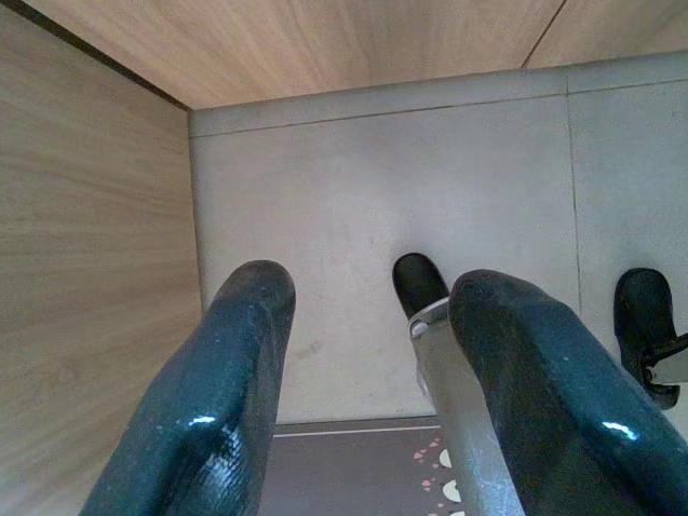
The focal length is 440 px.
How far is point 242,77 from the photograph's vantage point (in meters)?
0.546

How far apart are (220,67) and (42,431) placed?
418mm

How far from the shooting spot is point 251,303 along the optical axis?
73mm

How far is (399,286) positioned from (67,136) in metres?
0.450

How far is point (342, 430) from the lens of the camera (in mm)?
684

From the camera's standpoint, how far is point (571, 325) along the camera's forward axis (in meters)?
0.067

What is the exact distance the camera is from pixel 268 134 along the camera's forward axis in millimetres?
672

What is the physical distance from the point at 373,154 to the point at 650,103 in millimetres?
396

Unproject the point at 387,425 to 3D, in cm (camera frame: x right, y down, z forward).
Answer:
(6.7, 26.0, 67.6)

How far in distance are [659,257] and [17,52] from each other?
2.584 ft

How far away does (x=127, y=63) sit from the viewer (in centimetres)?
48.5

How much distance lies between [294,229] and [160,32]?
325 millimetres

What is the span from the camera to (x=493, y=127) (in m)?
0.633

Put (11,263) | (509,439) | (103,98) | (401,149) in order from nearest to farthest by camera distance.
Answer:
(509,439) → (11,263) → (103,98) → (401,149)

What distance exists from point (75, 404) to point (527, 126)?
657 millimetres

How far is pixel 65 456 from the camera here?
417mm

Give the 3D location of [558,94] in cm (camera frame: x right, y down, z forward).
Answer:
(30.8, -23.4, 62.1)

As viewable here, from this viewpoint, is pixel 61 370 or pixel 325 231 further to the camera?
pixel 325 231

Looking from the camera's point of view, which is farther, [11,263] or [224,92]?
[224,92]

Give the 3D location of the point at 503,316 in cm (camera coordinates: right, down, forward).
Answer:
(2.8, 1.0, 7.7)

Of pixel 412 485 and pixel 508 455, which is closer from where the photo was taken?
pixel 508 455

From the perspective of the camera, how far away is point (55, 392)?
40.9 cm

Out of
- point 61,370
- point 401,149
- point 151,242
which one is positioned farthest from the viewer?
point 401,149
